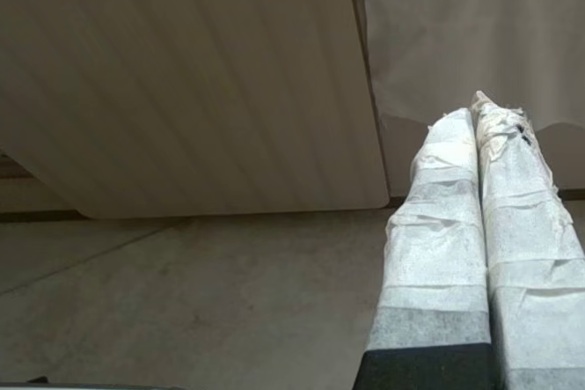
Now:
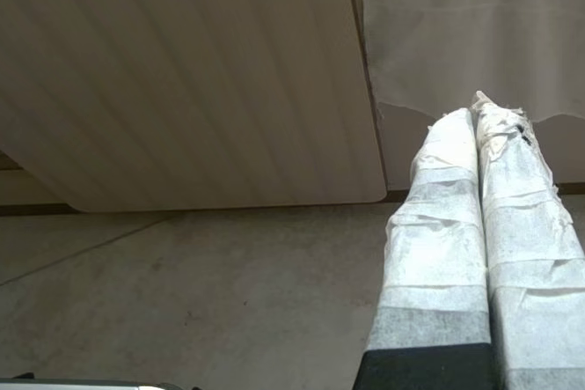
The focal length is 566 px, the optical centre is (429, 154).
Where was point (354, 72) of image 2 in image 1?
[358, 85]
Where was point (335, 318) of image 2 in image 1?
[339, 322]
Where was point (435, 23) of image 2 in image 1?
[436, 38]
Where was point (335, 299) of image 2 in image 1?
[339, 304]
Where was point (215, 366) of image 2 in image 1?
[221, 370]
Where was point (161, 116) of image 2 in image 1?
[169, 127]
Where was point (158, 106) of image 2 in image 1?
[167, 117]
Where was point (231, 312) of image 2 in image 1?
[237, 316]
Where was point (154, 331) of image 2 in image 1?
[162, 335]
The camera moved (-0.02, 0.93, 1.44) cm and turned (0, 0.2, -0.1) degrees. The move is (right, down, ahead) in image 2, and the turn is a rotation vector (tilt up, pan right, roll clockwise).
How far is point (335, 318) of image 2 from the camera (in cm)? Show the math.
Match in image 1: (339, 322)
Lens distortion: small
Corrected for the turn = (339, 322) rotated by (0, -0.2, 0.1) degrees = (337, 322)
Parallax in y = 322 − 318 = 4 px, too small to triangulate
Depth ≈ 69.7 cm
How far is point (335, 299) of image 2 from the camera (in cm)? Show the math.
Match in image 1: (339, 304)
Lens distortion: small
Corrected for the turn = (339, 304) rotated by (0, -0.2, 0.1) degrees = (337, 304)
Parallax in y = 304 − 299 = 5 px, too small to triangulate
Depth ≈ 70.9 cm
